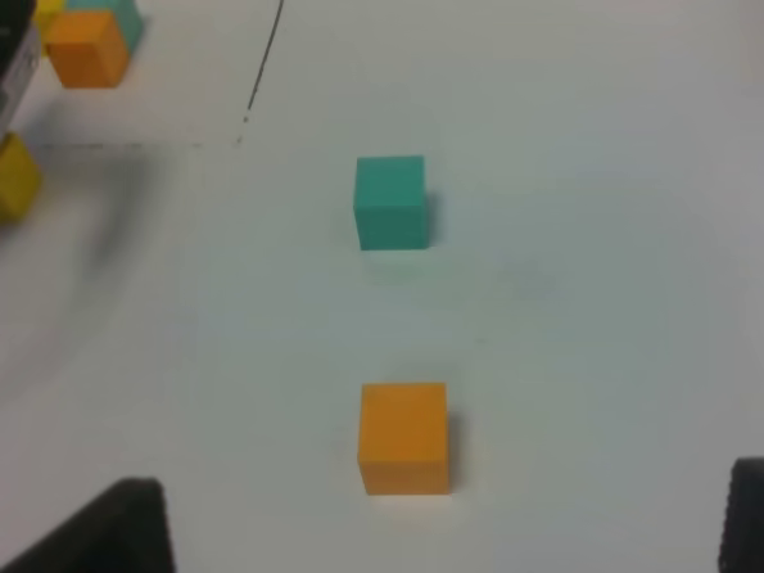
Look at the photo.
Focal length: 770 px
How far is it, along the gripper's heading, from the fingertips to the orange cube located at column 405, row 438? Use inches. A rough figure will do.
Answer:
8
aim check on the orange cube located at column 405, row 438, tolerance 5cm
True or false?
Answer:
false
